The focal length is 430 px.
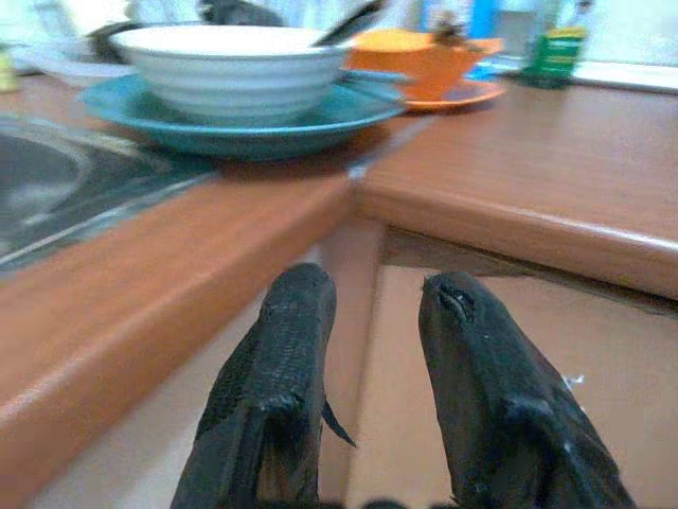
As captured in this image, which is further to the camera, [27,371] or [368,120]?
[368,120]

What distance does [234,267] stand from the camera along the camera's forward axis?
0.186 metres

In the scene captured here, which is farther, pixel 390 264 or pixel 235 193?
pixel 390 264

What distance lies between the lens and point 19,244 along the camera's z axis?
18.5cm

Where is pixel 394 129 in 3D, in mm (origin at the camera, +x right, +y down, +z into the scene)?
(45, -111, 377)

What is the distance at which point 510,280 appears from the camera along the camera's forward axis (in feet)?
0.954

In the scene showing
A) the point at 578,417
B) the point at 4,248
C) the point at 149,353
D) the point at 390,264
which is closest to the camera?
the point at 578,417

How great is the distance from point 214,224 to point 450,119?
0.966 feet

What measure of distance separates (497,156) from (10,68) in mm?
510

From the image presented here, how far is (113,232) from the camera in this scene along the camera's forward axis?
0.200m

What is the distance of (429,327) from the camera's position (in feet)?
0.306

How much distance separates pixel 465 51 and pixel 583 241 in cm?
22.4

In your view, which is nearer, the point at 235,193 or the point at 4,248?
the point at 4,248

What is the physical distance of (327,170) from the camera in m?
0.281

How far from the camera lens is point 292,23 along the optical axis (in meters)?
0.656

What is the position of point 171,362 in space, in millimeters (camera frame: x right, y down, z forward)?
(-64, 39, 159)

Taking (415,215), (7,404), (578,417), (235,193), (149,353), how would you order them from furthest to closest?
1. (415,215)
2. (235,193)
3. (149,353)
4. (7,404)
5. (578,417)

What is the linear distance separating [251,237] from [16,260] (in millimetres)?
96

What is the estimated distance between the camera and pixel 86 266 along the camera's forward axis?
0.176 m

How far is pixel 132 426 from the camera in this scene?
0.151 metres

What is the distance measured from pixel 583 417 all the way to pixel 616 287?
9.12 inches

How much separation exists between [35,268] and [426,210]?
21.2 cm

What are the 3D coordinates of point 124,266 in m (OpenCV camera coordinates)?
(-0.091, 0.004, 0.178)
